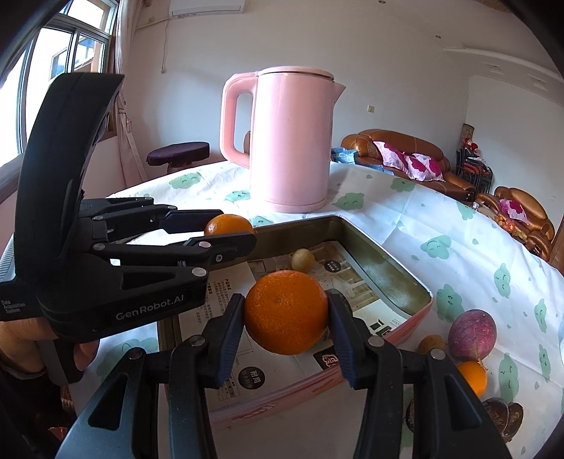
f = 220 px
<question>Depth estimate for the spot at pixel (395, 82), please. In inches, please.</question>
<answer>82.4 inches.</answer>
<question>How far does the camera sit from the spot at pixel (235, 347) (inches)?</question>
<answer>3.6 inches.</answer>
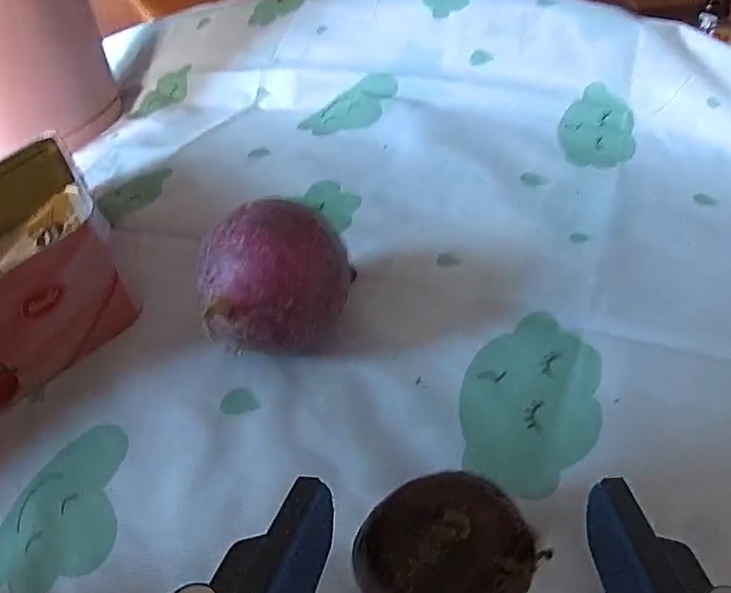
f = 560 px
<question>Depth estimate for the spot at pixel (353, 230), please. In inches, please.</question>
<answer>9.3 inches.</answer>
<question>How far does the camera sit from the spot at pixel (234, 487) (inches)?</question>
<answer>5.9 inches.</answer>
